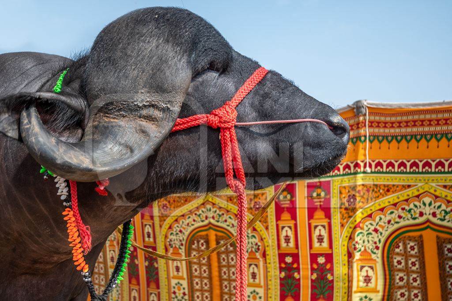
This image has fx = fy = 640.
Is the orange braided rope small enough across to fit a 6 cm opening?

yes

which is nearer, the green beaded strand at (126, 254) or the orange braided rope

the orange braided rope

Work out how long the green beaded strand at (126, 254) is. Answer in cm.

16 cm

